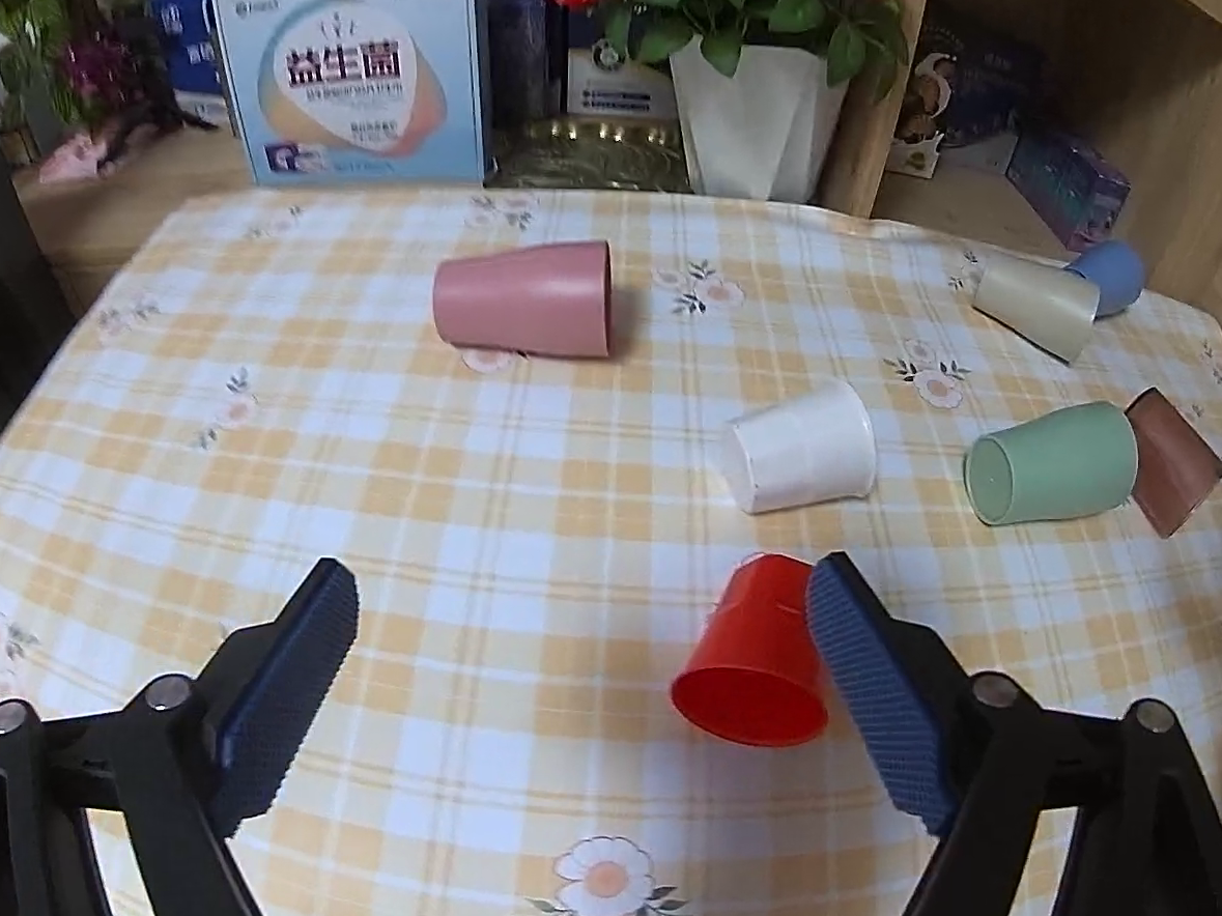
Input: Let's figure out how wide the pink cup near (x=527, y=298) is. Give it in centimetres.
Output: 6.5
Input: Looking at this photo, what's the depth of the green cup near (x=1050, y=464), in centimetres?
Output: 28.6
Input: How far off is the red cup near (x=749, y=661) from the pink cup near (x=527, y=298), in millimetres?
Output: 236
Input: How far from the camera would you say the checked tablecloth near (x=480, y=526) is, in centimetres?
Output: 31.8
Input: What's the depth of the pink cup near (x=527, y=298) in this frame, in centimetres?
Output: 36.8
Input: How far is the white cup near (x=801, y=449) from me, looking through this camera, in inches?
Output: 11.7
